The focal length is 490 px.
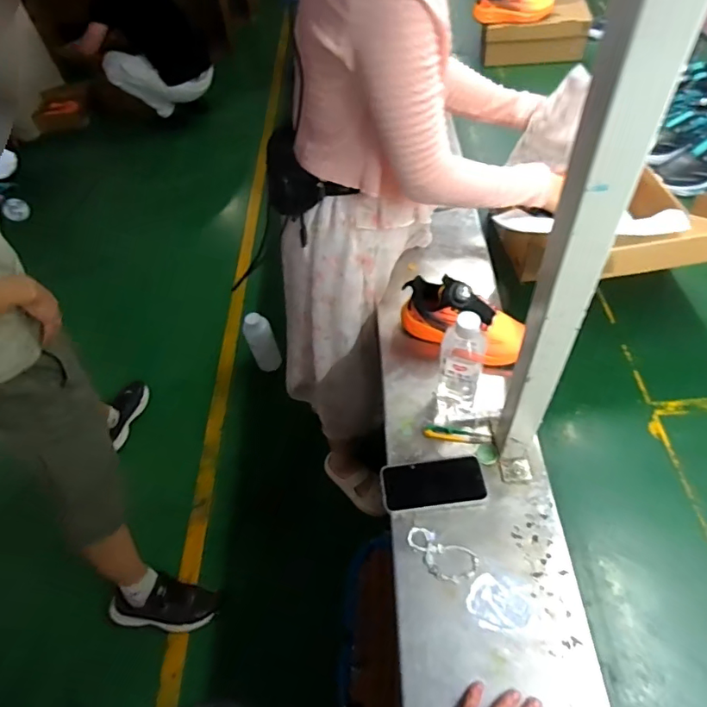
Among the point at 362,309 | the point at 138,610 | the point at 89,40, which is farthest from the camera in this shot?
the point at 89,40

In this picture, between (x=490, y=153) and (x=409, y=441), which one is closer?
(x=409, y=441)

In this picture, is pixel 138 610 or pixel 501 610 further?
pixel 138 610

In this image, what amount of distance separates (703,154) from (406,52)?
0.807 m

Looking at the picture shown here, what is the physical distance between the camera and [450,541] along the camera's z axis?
2.284ft

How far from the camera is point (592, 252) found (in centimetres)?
41.9

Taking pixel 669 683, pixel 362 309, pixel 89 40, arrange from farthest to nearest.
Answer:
pixel 89 40 → pixel 362 309 → pixel 669 683

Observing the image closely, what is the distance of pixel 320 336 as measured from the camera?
3.389 ft

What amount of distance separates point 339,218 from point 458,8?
3.602 feet

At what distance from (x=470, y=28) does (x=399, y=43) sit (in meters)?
1.202

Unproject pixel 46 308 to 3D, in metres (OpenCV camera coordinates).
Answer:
(-0.546, -0.081, 0.858)

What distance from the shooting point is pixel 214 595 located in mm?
1256

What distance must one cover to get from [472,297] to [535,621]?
0.470m

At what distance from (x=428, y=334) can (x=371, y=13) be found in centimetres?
49.1

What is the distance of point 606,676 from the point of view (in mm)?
612

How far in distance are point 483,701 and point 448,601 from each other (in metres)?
0.109

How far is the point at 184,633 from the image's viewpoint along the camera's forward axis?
125.1cm

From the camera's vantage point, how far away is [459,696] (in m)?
0.597

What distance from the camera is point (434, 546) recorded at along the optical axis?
2.271ft

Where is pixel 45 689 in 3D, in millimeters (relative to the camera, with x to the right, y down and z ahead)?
(-794, 863, 1273)

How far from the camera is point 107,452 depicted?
3.641 feet

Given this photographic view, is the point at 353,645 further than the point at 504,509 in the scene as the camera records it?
Yes

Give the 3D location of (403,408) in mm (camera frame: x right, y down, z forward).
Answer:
(83, 91, 836)
